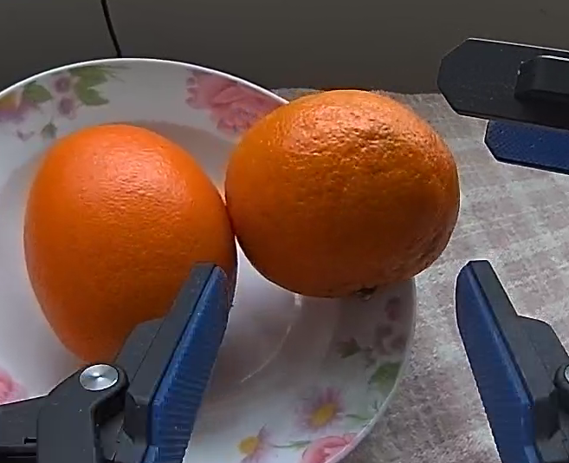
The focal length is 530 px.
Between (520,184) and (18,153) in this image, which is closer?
(18,153)

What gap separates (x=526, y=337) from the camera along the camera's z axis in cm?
8.7

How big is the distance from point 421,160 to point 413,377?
10.2cm

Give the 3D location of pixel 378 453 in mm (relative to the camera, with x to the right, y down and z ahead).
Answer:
(32, 82, 182)

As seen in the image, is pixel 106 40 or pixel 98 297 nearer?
pixel 98 297

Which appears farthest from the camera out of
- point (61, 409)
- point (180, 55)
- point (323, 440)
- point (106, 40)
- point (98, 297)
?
point (180, 55)

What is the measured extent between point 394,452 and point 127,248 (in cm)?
12.1

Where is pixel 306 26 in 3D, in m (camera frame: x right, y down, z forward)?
(0.016, -0.164, 0.405)

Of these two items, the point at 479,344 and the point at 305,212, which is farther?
the point at 305,212

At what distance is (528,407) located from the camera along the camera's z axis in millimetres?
73

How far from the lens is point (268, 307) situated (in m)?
0.199

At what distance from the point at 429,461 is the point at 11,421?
0.154 meters

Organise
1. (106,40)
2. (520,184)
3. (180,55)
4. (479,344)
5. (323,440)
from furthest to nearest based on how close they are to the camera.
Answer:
(180,55) → (106,40) → (520,184) → (323,440) → (479,344)

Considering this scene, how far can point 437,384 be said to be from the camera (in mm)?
203

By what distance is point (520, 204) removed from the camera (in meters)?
0.284

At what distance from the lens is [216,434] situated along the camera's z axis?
15.4cm

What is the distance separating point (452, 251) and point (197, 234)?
0.152 meters

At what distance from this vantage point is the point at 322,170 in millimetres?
135

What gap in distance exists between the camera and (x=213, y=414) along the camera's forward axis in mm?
164

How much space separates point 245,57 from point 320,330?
0.943 feet

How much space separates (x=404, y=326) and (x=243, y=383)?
0.058 meters

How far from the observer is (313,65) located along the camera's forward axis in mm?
444

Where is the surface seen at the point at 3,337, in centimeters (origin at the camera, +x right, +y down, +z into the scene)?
(-9.0, 3.7, 15.2)
